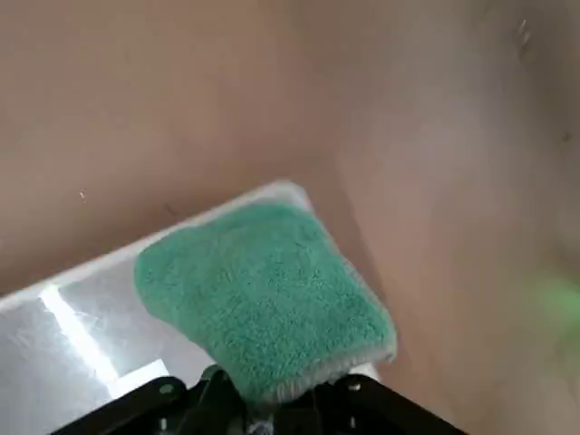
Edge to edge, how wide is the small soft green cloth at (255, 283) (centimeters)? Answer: I'd say 6.0 centimeters.
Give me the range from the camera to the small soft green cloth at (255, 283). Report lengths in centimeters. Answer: 11.6 centimeters from the camera.
